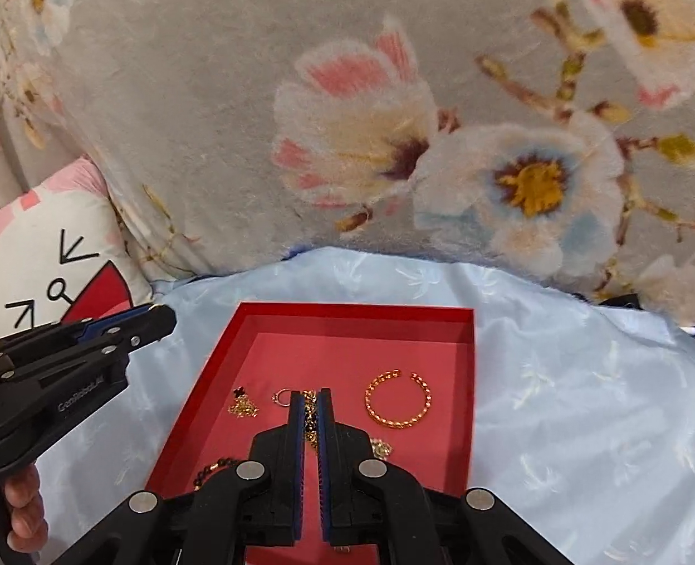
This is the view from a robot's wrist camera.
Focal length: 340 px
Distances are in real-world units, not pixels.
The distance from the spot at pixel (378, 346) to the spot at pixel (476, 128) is 226 mm.
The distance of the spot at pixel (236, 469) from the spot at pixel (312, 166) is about 317 mm.
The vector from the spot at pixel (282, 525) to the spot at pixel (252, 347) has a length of 329 mm.
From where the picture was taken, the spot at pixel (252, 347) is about 374 mm away.
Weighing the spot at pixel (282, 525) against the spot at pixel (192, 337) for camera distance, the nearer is the spot at pixel (282, 525).
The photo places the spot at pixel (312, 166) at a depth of 341 mm.
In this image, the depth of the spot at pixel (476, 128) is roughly 258 mm.
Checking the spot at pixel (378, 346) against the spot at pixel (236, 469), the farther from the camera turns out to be the spot at pixel (378, 346).
